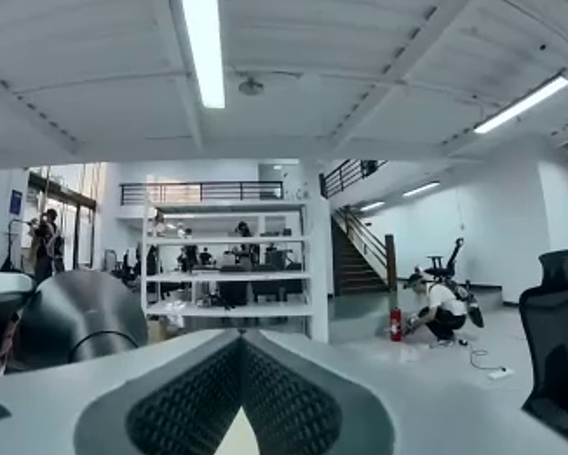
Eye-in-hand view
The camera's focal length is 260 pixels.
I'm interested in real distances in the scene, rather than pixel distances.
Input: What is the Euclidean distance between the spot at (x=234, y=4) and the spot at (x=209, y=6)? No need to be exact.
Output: 0.5 metres.
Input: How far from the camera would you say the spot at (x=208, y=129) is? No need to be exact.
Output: 3.2 metres.
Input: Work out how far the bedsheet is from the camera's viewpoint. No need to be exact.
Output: Not found.
